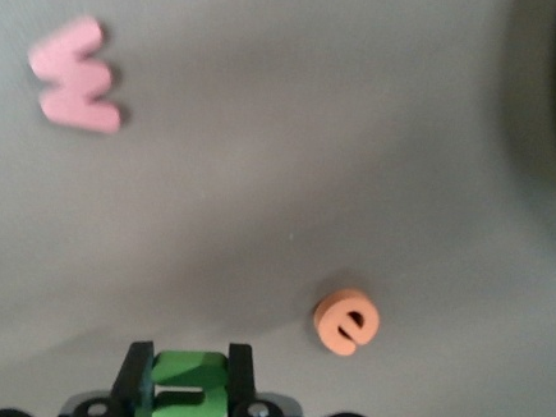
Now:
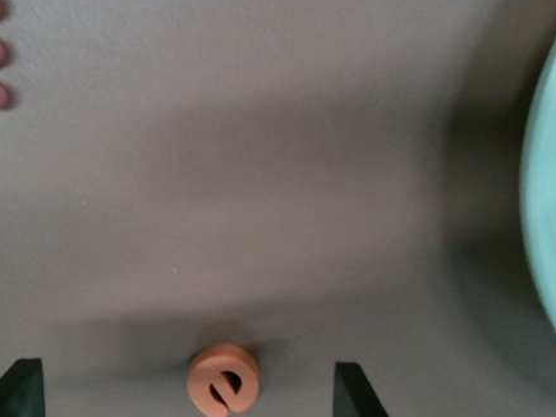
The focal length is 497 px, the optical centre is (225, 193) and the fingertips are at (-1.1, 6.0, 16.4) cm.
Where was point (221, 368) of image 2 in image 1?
[345, 311]
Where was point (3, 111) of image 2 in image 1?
[123, 129]
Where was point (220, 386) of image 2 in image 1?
[346, 326]
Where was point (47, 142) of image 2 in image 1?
[166, 148]
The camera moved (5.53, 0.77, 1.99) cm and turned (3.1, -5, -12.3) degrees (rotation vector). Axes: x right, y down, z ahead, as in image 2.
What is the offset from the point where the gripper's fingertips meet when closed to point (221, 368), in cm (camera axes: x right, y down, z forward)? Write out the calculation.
Same point in image 1: (345, 311)
Lens distortion: small
Corrected for the turn = (345, 311) rotated by (-3.1, 5, 12.3) degrees = (362, 371)
Disparity in x = 362 - 221 = 141 px
Pixels from centre = 362 - 225 = 137 px
Depth = (focal length × move right - pixels from centre × move ahead) / disparity = (497 × 5.53 - 137 × 1.99) / 141 = (2748.41 - 272.63) / 141 = 2475.78 / 141 = 17.6 cm
Right of the camera = (x - centre x) × depth / focal length = (221 - 225) × 17.6 / 497 = -0.1 cm
Down from the camera = (y - centre y) × depth / focal length = (368 - 193) × 17.6 / 497 = 6.2 cm
Offset = (right, down, depth) - fingertips = (-0.1, 6.2, 17.6) - (-1.1, 6.0, 16.4) = (1.0, 0.2, 1.2) cm
Would closing now pinch that exact spot? maybe
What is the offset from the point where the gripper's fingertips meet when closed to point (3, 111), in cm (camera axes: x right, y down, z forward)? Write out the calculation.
Same point in image 1: (123, 129)
Lens distortion: small
Corrected for the turn = (123, 129) rotated by (-3.1, 5, 12.3) degrees = (180, 141)
Disparity in x = 180 - 3 = 177 px
Pixels from centre = 180 - 225 = -45 px
Depth = (focal length × move right - pixels from centre × move ahead) / disparity = (497 × 5.53 - (-45) × 1.99) / 177 = (2748.41 - (-89.55)) / 177 = 2837.96 / 177 = 16.0 cm
Right of the camera = (x - centre x) × depth / focal length = (3 - 225) × 16.0 / 497 = -7.1 cm
Down from the camera = (y - centre y) × depth / focal length = (111 - 193) × 16.0 / 497 = -2.6 cm
Offset = (right, down, depth) - fingertips = (-7.1, -2.6, 16.0) - (-1.1, 6.0, 16.4) = (-6.0, -8.6, -0.4) cm
Would closing now pinch that exact spot? no
